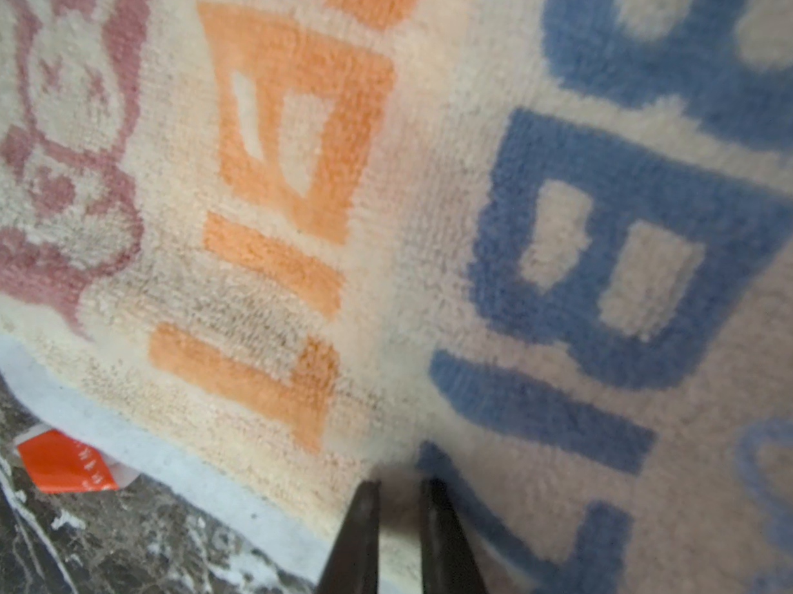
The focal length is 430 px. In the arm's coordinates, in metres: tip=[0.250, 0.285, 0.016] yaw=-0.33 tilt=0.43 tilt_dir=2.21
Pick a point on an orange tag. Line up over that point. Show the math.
Orange tag: pixel (64, 465)
Going straight down, the gripper lands at: (394, 505)
Offset right in the image ≈ -0.098 m
Offset up in the image ≈ -0.011 m (measured in the arm's xy plane; from this camera angle, the point appears above the landing spot)
Image right, in the arm's axes = (cos(yaw), sin(yaw)) = (cos(-0.33), sin(-0.33)) = (0.946, -0.324)
Image up, in the arm's axes = (-sin(yaw), cos(yaw)) = (0.324, 0.946)
Move = offset right * image right + offset up * image up = -0.098 * (0.946, -0.324) + (-0.011) * (0.324, 0.946) = (-0.096, 0.021) m
Goal = tip + move = (0.250, 0.285) + (-0.096, 0.021) = (0.154, 0.306) m
Distance to move = sqrt((-0.096)^2 + 0.021^2) = 0.098 m
Already lined up (within 0.02 m)? 0.098 >= 0.02, so no
